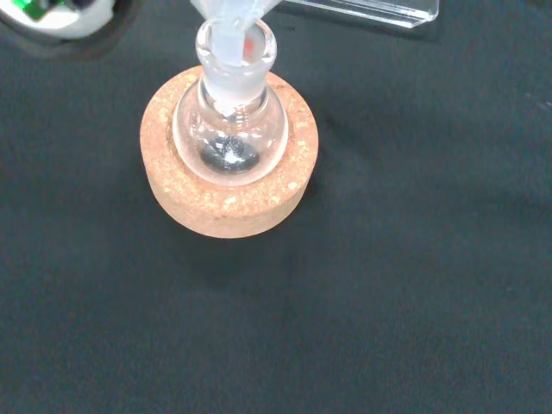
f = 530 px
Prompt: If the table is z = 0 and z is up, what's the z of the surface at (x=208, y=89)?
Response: 6.2 centimetres

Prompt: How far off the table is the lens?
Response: 23.1 centimetres

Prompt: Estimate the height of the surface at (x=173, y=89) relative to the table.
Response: 3.0 centimetres

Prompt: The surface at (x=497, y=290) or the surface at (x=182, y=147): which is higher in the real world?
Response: the surface at (x=182, y=147)

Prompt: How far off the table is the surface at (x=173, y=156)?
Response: 3.0 centimetres

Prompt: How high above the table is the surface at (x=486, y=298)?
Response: 0.0 centimetres

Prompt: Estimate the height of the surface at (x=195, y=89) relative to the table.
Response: 4.7 centimetres

